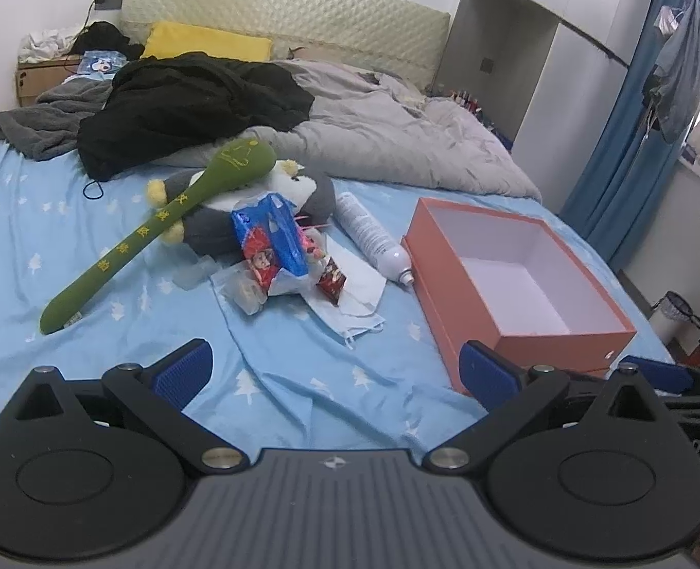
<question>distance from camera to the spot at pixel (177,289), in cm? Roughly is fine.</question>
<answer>50</answer>
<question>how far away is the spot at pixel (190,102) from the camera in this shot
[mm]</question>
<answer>663</answer>
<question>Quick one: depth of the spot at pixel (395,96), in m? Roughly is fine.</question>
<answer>1.35</answer>
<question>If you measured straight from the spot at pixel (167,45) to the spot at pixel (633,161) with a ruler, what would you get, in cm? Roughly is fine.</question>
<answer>270</answer>
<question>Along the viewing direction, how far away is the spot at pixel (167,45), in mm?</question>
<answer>1393</answer>
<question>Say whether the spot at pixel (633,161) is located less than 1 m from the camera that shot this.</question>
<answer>No</answer>
